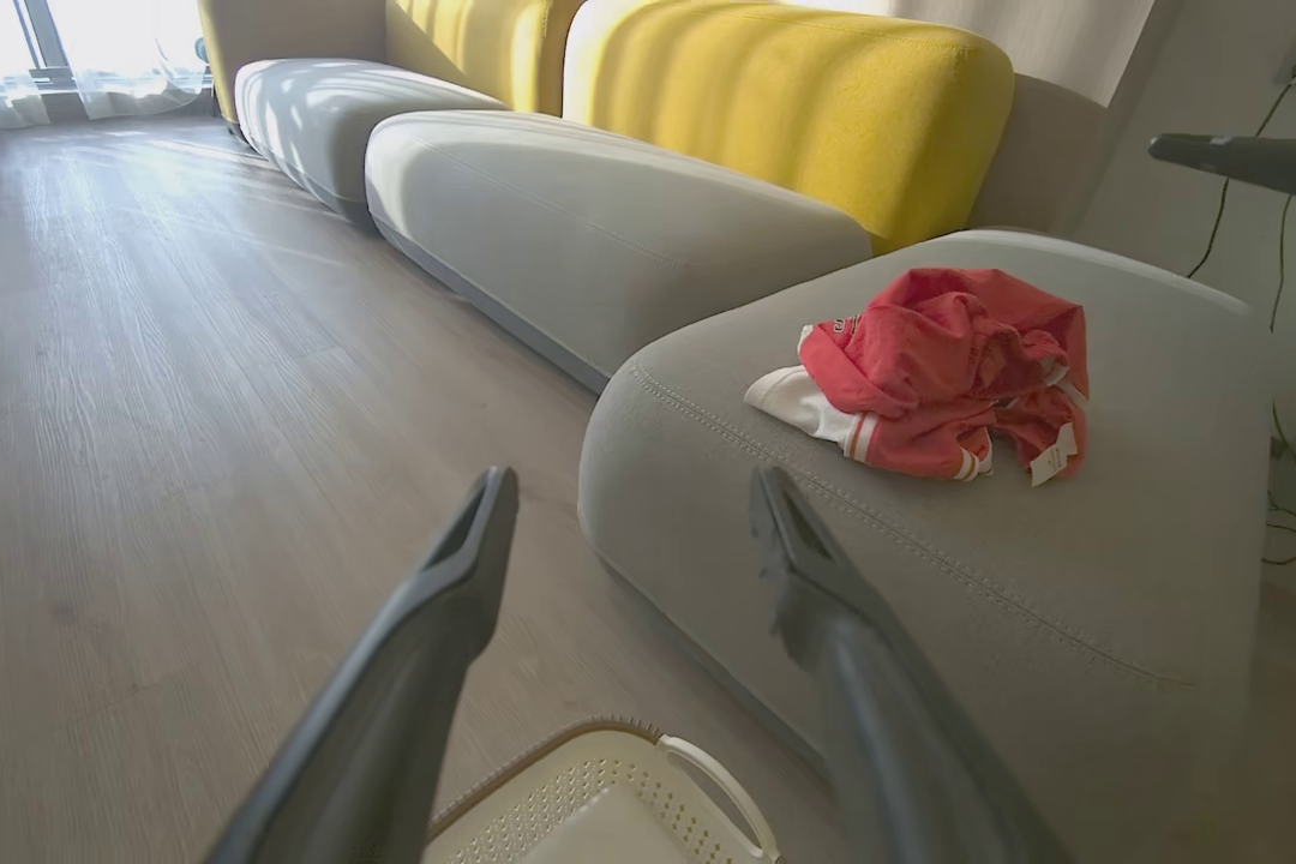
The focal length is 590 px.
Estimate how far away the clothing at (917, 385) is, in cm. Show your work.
Real size ≈ 15.4 cm
Endpoints: (912, 472), (925, 269)
Size in pixels = √((925 - 912)² + (472 - 269)²) = 203 px
Distance = focal length × real size / size in pixels = 590 × 15.4 / 203 = 44.8 cm
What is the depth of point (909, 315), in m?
0.418
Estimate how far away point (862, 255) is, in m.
1.094
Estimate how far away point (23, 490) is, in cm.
78.4
